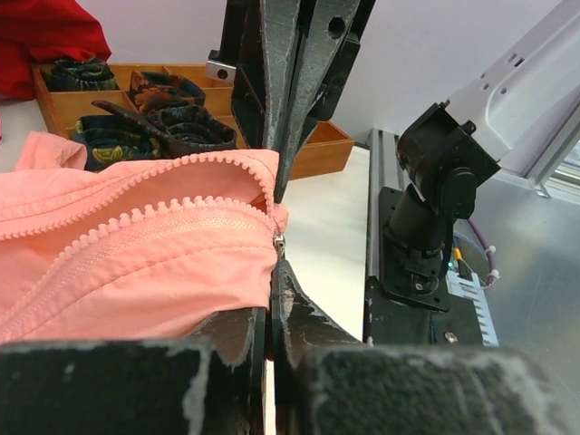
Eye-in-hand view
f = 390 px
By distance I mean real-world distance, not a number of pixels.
measured distance the spot at pixel (x=217, y=308) to the spot at pixel (x=491, y=39)	26 inches.
lens-to-spot at pixel (x=315, y=188) distance	20 inches.
less depth (the spot at pixel (x=217, y=308) vs the spot at pixel (x=577, y=205))	The spot at pixel (x=217, y=308).
far object the spot at pixel (x=377, y=158) vs the spot at pixel (x=91, y=307)	The spot at pixel (x=377, y=158).
camera range to the spot at pixel (x=491, y=39)	24 inches.
line length the spot at pixel (x=315, y=188) to the spot at pixel (x=377, y=158)	6 inches.
the spot at pixel (x=95, y=259) camera range	4 inches.
